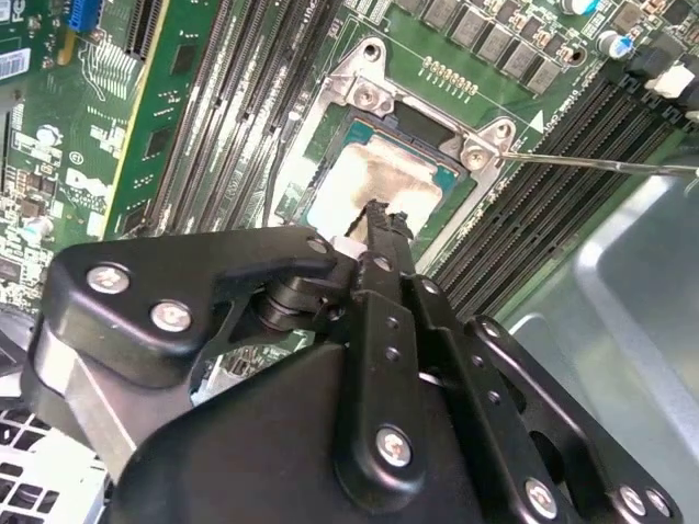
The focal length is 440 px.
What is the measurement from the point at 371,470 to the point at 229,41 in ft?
0.452

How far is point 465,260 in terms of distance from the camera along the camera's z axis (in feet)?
0.631

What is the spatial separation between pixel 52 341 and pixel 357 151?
11.6 centimetres

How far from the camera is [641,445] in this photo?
136 mm

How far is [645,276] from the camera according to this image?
0.526ft

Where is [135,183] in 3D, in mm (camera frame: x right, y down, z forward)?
(-73, -27, 148)

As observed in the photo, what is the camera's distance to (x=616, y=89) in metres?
0.150

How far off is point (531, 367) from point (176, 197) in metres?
0.143

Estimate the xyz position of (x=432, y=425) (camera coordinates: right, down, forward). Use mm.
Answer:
(15, 30, 80)

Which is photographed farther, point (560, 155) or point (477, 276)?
point (477, 276)

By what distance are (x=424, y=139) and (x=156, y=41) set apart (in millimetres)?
94

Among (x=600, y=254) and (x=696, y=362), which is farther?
(x=600, y=254)

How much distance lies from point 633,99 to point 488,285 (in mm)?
91

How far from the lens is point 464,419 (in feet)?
0.265

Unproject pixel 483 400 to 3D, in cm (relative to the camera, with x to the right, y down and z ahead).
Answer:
(2.5, 2.6, 8.2)

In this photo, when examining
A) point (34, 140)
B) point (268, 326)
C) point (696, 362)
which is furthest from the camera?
point (34, 140)

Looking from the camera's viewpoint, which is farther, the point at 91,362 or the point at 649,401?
the point at 649,401

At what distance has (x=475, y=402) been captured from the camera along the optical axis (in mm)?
81

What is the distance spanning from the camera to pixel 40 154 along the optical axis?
0.547 ft

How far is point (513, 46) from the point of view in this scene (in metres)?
0.142

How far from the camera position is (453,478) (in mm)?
71

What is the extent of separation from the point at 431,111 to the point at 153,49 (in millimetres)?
88

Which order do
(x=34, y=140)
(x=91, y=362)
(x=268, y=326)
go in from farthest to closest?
(x=34, y=140) > (x=268, y=326) > (x=91, y=362)
